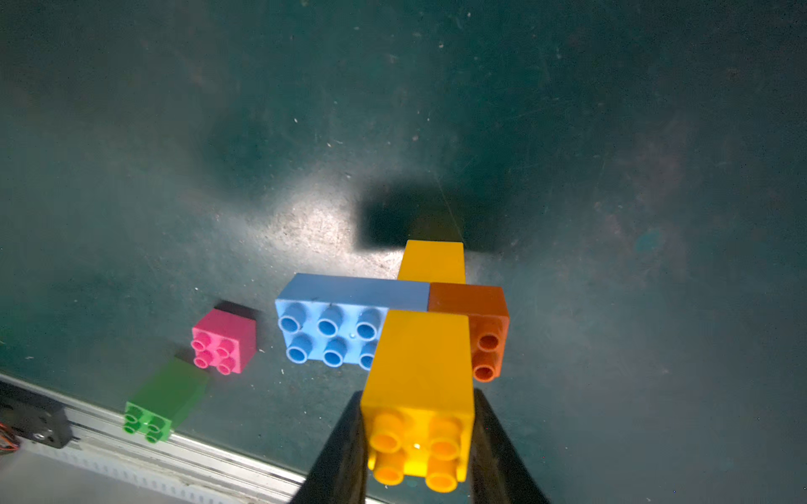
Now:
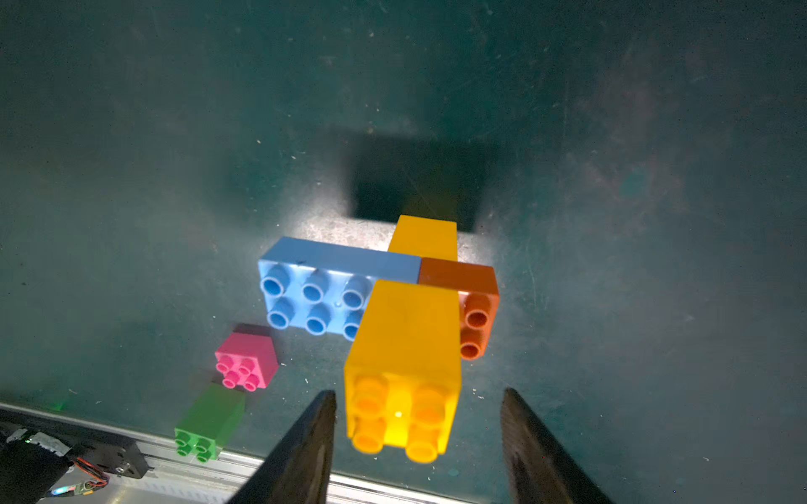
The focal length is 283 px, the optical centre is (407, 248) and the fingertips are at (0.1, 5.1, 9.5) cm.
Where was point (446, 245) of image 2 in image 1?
[454, 268]
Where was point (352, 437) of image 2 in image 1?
[373, 469]
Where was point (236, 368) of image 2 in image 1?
[213, 348]
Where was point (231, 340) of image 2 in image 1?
[211, 317]
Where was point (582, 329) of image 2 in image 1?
[569, 365]
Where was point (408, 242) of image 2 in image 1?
[417, 268]
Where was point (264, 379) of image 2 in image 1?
[240, 364]
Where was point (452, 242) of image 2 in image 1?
[460, 264]
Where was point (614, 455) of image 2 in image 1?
[568, 484]
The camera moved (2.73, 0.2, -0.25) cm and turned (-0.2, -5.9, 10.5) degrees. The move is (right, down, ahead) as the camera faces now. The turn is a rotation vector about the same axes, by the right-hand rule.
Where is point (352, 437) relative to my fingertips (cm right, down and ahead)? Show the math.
In image 1: (373, 469)
Lens distortion: small
Without the rotation = (373, 469) rotated by (0.2, 5.9, -10.5) degrees = (443, 467)
Disparity in x = 443 - 352 = 91 px
Pixels from centre = 443 - 407 = 36 px
Depth = (focal length * move right - pixels from centre * move ahead) / disparity = (283 * 2.73 - 36 * (-0.25)) / 91 = (772.59 - (-9)) / 91 = 781.59 / 91 = 8.6 cm
Right of the camera: about -1.7 cm
Down from the camera: about 5.3 cm
From the fingertips = (right, down, depth) - fingertips = (-1.7, 5.3, 8.6) - (0.1, 5.1, 9.5) = (-1.8, 0.2, -0.9) cm
Would the fingertips close on that exact spot? yes
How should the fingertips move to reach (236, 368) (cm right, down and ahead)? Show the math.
In image 1: (213, 348)
Lens distortion: small
Without the rotation = (213, 348) rotated by (0.2, 5.9, -10.5) degrees = (273, 370)
Disparity in x = 273 - 236 = 37 px
Pixels from centre = 273 - 407 = -134 px
Depth = (focal length * move right - pixels from centre * move ahead) / disparity = (283 * 2.73 - (-134) * (-0.25)) / 37 = (772.59 - 33.5) / 37 = 739.09 / 37 = 20.0 cm
Right of the camera: about -12.1 cm
Down from the camera: about 7.9 cm
From the fingertips = (right, down, depth) - fingertips = (-12.1, 7.9, 20.0) - (0.1, 5.1, 9.5) = (-12.2, 2.8, 10.5) cm
Would the fingertips close on that exact spot? no
